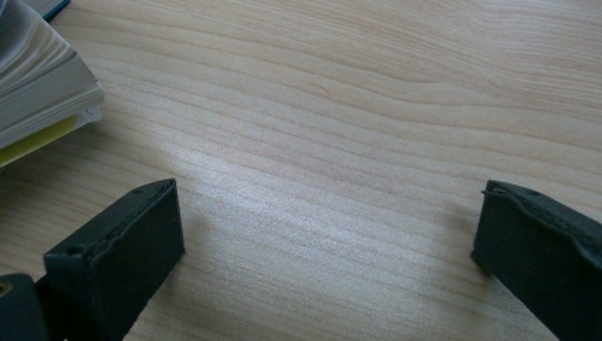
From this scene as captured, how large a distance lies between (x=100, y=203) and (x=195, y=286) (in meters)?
0.044

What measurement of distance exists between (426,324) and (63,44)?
118mm

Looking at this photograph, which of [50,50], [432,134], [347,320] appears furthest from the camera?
[432,134]

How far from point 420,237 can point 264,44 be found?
0.313ft

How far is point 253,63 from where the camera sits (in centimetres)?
12.4

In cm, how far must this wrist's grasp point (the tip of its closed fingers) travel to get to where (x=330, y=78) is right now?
4.3

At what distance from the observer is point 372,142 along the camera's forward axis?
0.361ft

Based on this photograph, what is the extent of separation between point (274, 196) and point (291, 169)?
0.011 metres

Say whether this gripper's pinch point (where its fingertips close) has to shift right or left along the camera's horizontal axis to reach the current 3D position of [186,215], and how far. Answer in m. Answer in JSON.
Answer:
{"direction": "left", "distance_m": 0.046}

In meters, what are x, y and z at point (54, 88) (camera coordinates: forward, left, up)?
(0.073, 0.059, 0.019)

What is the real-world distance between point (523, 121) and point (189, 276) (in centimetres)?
12.8

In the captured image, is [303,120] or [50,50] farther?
[303,120]

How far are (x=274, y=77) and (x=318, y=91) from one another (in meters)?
0.018

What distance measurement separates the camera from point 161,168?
10.7 cm

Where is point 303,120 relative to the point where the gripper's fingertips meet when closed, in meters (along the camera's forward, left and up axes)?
(0.002, 0.008, 0.025)

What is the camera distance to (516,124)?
0.112 meters

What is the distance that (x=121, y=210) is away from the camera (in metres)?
0.067

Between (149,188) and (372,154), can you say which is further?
(372,154)

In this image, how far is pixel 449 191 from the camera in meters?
0.103

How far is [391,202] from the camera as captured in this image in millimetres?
102

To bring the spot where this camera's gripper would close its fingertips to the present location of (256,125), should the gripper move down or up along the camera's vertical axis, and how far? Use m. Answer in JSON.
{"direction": "up", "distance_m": 0.023}

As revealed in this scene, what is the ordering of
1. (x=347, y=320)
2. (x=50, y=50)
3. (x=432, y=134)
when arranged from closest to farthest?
(x=50, y=50) < (x=347, y=320) < (x=432, y=134)

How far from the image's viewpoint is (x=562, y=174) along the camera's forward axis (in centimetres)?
10.5

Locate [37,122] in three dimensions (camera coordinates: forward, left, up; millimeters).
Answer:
(76, 65, 12)

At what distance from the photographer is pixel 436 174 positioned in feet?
0.346

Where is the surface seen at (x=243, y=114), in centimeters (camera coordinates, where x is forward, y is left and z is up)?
(11.5, 2.1, 2.1)

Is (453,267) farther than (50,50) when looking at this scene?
Yes
